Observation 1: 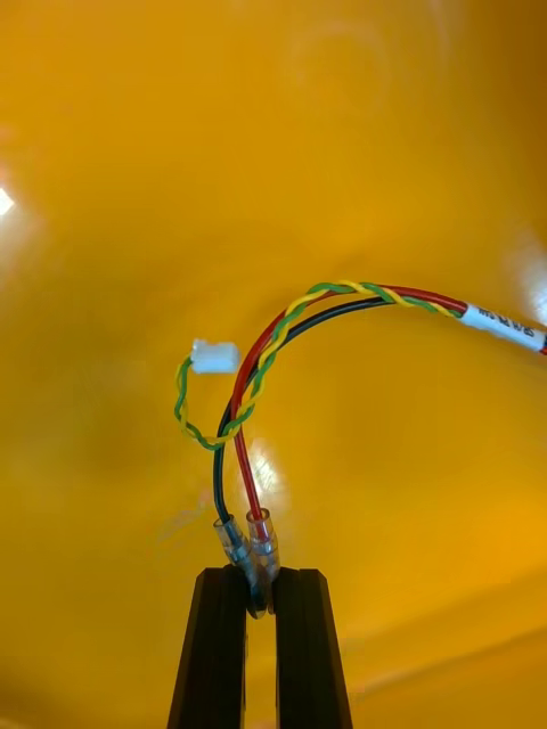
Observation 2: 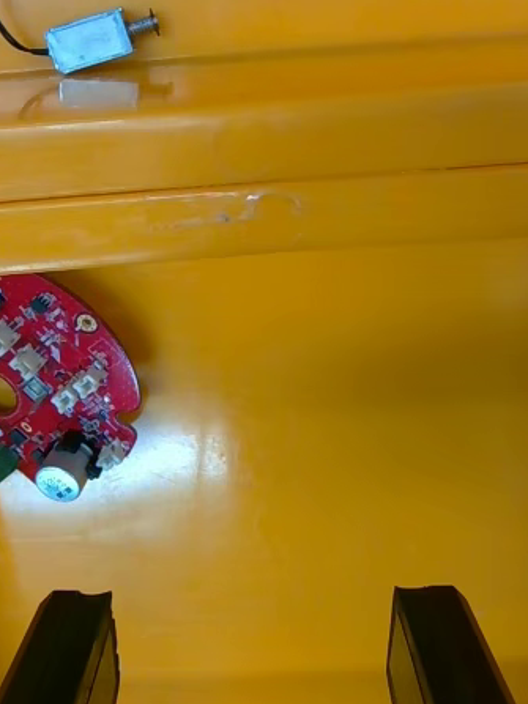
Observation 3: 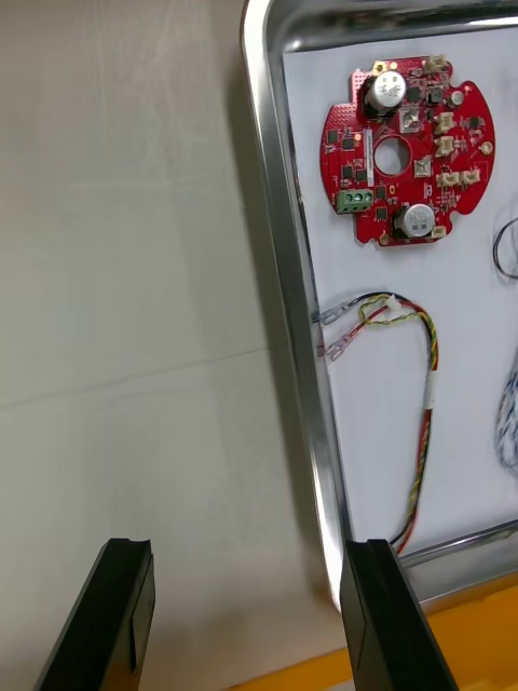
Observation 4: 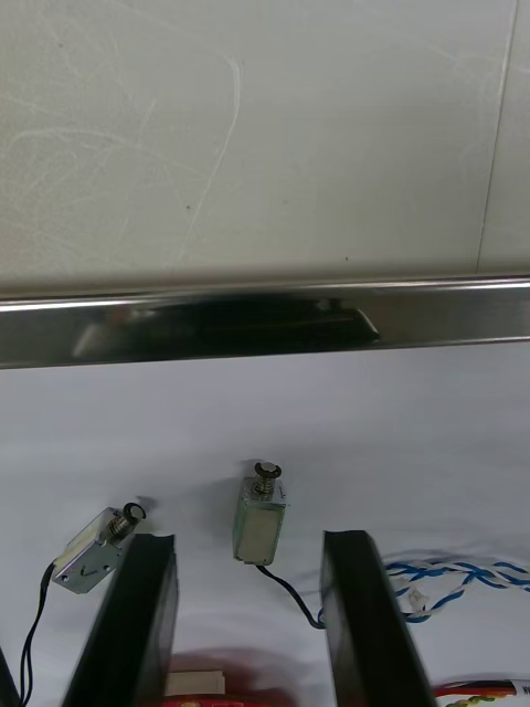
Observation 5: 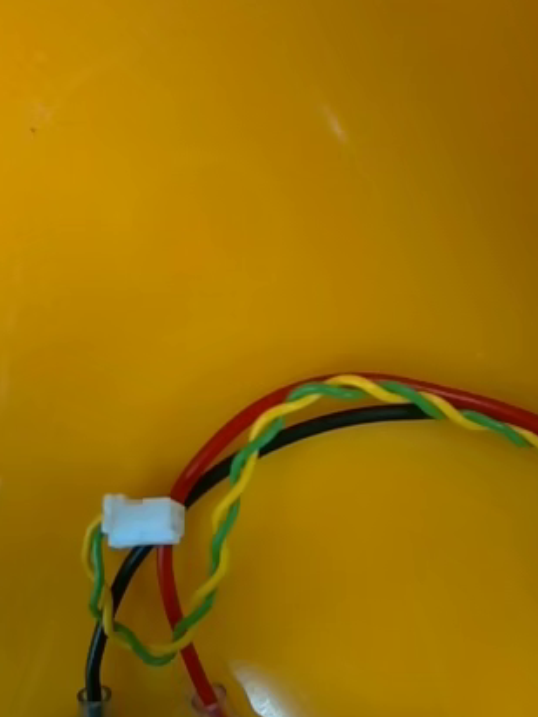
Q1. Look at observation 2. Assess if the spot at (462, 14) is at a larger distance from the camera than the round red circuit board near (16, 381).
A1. No.

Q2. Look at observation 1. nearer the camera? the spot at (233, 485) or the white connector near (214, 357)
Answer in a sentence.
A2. The white connector near (214, 357) is nearer the lens.

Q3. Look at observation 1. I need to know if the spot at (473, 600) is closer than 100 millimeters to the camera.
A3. No.

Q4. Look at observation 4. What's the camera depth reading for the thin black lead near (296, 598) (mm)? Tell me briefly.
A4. About 137 millimeters from the camera.

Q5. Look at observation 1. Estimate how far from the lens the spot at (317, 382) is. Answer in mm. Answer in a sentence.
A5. Its depth is about 117 millimeters.

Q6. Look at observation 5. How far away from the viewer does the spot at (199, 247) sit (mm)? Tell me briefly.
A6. Roughly 78 millimeters from the viewpoint.

